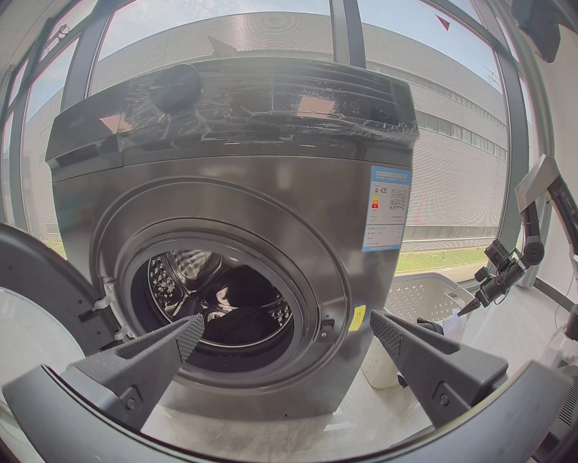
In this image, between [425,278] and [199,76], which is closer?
[199,76]

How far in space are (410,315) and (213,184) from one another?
876 mm

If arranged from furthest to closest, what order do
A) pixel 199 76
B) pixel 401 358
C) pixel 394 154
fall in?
1. pixel 394 154
2. pixel 199 76
3. pixel 401 358

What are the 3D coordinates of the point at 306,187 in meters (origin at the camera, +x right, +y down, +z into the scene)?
(0.019, -0.048, 0.188)

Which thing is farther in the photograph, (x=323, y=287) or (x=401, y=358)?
(x=323, y=287)

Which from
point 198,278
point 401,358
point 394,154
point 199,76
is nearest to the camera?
point 401,358

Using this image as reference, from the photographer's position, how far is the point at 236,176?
6.97 inches

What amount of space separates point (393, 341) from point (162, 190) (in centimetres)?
24.2

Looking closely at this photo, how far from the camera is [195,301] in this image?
0.513 metres

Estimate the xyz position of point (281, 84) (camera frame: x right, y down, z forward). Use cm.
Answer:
(-0.7, -14.7, 14.6)

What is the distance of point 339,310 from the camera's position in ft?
0.835

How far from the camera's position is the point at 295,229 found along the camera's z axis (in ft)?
0.675

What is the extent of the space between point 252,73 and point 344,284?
27.9 cm

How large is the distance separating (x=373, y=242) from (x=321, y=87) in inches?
7.63

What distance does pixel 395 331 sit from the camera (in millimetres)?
73

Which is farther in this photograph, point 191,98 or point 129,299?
point 129,299

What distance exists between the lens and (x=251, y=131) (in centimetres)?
15.5

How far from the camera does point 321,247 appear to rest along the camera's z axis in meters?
0.217

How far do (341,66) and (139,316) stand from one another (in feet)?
1.591

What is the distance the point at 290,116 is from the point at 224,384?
1.630ft

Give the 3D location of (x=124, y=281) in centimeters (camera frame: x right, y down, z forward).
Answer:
(-25.6, 8.1, 21.0)

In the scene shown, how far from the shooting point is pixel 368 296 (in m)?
0.251

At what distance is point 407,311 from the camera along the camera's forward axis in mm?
649
